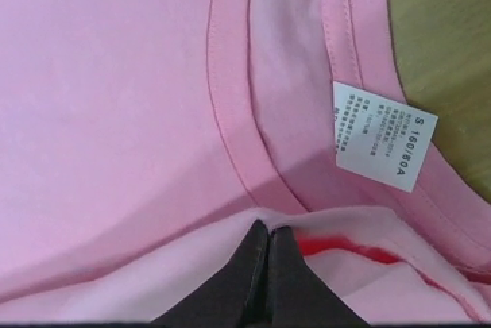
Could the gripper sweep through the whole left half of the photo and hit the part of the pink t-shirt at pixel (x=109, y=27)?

yes

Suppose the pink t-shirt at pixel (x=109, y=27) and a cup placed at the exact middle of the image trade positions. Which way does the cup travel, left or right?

left

